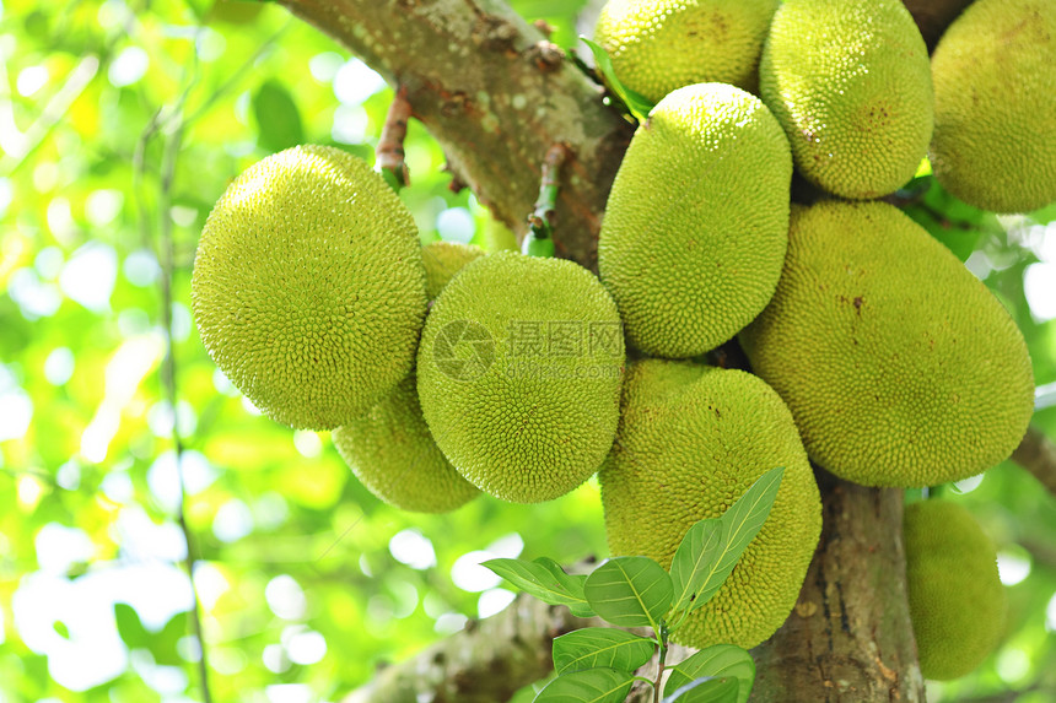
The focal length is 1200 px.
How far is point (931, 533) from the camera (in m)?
1.349
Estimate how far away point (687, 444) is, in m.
1.091
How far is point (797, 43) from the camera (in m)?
1.198
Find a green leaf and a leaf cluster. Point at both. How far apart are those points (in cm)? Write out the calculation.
Green leaf: pixel (737, 534), depth ≈ 95.3 cm
Leaf cluster: pixel (652, 610), depth ≈ 94.5 cm
Difference across the image ≈ 9.0 cm
Depth difference = 95.3 − 94.5 = 0.8 cm
Straight-line distance = √(difference across the image² + depth difference²) = √(9.0² + 0.8²) = 9.0 cm
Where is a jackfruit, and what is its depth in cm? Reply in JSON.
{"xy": [890, 351], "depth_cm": 114.4}
